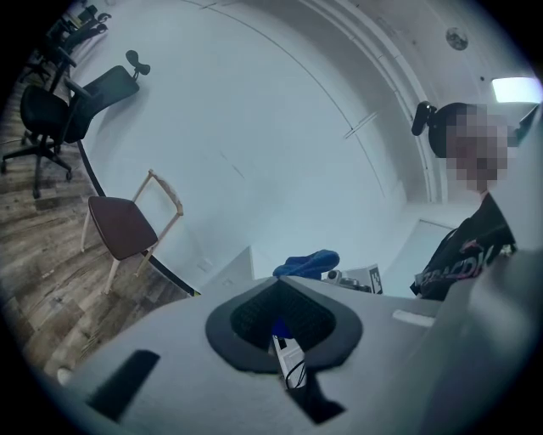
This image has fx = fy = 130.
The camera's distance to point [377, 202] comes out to 120 cm.
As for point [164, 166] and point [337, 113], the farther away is point [337, 113].
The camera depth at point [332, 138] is 95 cm.
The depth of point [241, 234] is 94 cm.
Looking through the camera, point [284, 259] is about 106 cm away.
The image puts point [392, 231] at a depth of 138 cm.
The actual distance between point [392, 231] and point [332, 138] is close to 149 cm.
